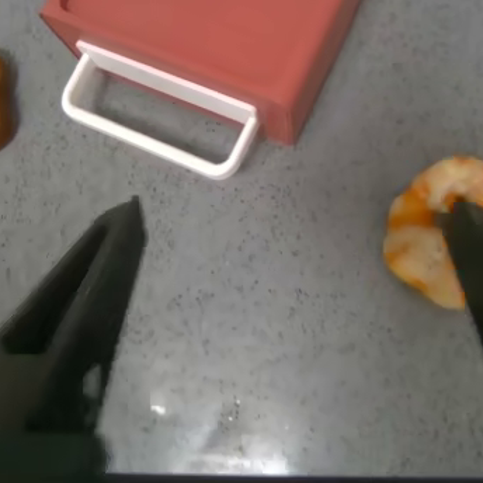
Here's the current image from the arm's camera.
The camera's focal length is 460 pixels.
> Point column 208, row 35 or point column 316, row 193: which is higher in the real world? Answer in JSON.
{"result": "point column 208, row 35"}
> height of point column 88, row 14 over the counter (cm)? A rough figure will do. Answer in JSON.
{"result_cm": 8}
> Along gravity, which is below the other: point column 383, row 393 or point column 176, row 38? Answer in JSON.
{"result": "point column 383, row 393"}
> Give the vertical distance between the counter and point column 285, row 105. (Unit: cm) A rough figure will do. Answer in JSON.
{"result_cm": 8}
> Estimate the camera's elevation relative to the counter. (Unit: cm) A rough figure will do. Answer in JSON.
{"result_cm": 35}
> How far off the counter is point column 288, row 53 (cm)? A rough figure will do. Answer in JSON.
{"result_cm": 8}
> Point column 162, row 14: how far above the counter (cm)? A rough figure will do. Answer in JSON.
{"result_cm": 8}
